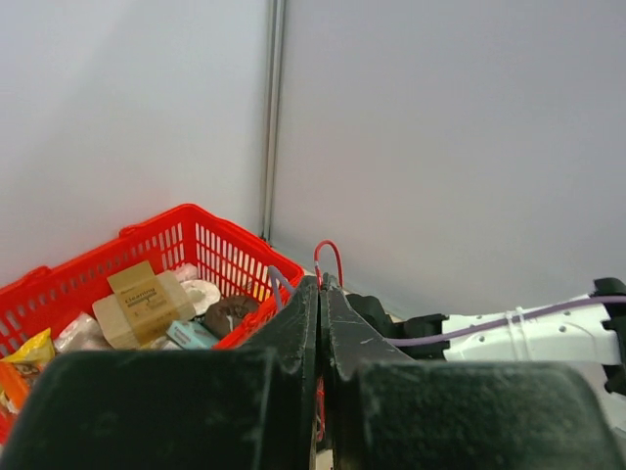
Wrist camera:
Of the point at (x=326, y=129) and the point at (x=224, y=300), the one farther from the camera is the point at (x=326, y=129).
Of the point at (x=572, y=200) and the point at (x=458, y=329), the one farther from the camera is the point at (x=572, y=200).
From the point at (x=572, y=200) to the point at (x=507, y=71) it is 25.5 cm.
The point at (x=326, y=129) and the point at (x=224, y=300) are 44.3 cm apart.
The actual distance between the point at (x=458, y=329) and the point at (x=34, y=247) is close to 63.2 cm.
